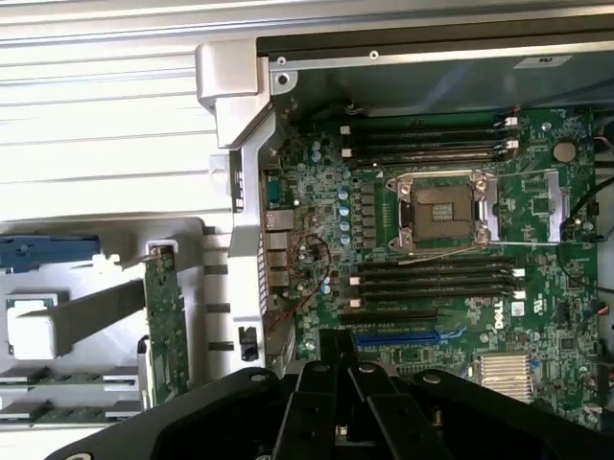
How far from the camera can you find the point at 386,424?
7.9cm

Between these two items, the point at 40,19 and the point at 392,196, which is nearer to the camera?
the point at 392,196

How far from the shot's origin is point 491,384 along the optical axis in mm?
354

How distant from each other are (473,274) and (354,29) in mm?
258

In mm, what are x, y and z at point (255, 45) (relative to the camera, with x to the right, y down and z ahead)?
(-28, -103, 204)

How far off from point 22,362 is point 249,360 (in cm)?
31.8

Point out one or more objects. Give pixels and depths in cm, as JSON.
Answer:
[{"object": "ram", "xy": [58, 376], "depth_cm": 38.4}, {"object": "grey holder", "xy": [95, 311], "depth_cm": 29.6}]

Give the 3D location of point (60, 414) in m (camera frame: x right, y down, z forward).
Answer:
(-0.252, 0.185, 0.383)

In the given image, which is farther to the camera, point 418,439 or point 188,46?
point 188,46

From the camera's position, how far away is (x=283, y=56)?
0.20 metres

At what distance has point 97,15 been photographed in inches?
14.98

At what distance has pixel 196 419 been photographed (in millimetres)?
85

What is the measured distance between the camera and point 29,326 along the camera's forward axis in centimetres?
24.1

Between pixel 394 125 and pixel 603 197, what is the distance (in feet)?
0.67

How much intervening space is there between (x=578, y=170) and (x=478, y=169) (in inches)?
3.63

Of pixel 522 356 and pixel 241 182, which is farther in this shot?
pixel 522 356

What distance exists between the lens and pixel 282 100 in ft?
0.71

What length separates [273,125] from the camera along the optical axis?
0.22 metres
